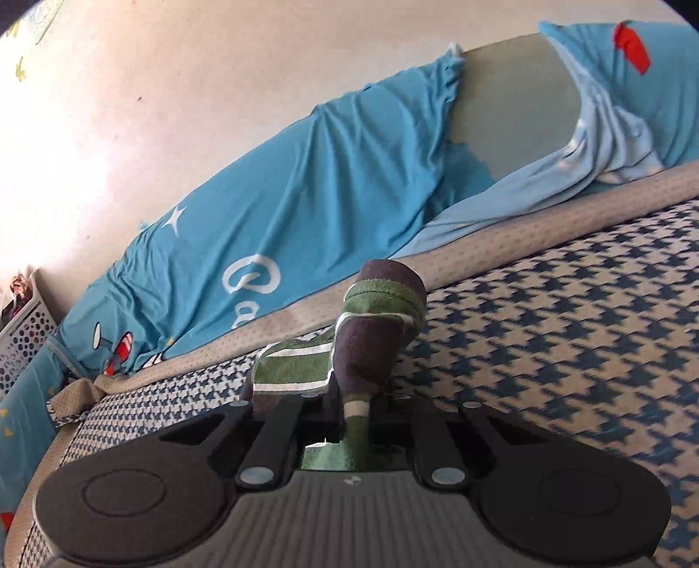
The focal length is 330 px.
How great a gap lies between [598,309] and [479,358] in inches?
3.28

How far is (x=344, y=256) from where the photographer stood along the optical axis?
0.30 meters

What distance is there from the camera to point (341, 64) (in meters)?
0.28

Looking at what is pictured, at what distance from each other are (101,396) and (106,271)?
10.60 inches

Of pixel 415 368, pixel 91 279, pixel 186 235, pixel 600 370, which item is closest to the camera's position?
pixel 600 370

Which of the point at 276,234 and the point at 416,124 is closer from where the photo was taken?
the point at 416,124

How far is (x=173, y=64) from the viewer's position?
291 millimetres

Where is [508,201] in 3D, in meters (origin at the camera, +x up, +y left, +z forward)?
(0.081, -0.125, 0.229)

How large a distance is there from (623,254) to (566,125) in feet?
0.40

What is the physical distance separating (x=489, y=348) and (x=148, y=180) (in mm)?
487

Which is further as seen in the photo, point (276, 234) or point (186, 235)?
point (186, 235)

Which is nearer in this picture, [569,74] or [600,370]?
[600,370]

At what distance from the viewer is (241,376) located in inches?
11.99

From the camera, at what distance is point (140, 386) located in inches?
16.40

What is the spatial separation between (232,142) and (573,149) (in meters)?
0.37

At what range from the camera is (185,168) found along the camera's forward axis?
1.240 ft

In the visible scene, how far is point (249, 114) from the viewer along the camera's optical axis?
1.077 ft

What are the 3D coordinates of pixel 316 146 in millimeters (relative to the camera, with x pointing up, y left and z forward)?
(142, 31, 269)

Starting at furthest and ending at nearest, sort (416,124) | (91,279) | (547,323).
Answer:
(91,279) → (416,124) → (547,323)

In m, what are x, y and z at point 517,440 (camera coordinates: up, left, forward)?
(-0.035, -0.042, 0.071)

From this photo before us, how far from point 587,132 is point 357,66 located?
23.7 centimetres

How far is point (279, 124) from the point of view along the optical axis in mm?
329

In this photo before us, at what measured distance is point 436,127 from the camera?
9.12 inches
